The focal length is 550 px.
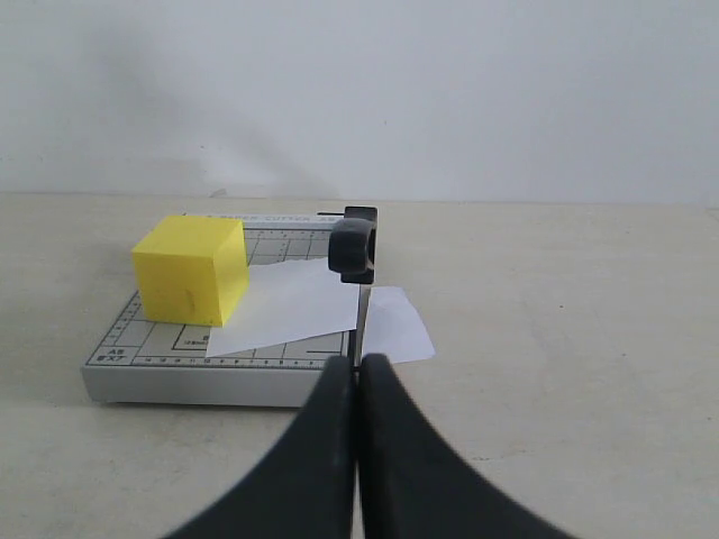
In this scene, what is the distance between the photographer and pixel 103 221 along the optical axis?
650mm

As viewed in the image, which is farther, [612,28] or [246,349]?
[612,28]

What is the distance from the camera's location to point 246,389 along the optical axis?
376 millimetres

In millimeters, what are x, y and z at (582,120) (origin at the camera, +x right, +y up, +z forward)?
(257, 132, 627)

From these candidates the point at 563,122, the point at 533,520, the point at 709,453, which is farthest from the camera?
the point at 563,122

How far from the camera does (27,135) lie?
69.5cm

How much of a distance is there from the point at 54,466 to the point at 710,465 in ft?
1.336

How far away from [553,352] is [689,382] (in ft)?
0.308

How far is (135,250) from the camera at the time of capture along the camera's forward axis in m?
0.392

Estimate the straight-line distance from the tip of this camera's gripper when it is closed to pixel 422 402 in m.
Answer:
0.289

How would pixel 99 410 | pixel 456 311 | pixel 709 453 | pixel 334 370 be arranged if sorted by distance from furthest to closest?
pixel 456 311, pixel 99 410, pixel 709 453, pixel 334 370

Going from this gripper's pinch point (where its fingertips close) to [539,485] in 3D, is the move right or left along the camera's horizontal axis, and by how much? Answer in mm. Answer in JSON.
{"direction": "right", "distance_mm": 111}

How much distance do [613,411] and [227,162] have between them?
0.502 metres

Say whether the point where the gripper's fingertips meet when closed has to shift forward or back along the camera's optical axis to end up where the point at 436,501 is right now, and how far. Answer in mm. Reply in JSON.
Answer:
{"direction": "back", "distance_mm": 54}

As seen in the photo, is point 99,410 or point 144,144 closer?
point 99,410

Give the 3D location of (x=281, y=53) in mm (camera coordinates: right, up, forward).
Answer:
(-80, 205, 618)

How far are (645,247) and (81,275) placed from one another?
1.872 ft

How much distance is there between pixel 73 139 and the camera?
69.3 cm

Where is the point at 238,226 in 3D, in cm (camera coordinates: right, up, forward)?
(-8.9, 0.9, 42.8)

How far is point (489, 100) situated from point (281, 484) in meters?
0.605

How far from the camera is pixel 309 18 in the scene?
59.8 cm

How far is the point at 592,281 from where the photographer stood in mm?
527

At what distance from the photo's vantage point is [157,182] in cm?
71.2

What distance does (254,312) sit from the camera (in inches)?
16.84

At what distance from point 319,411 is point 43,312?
0.484 m

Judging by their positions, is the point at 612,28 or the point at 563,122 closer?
the point at 612,28

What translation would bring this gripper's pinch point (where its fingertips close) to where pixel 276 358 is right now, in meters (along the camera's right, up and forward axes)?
(-0.053, -0.048, 0.260)
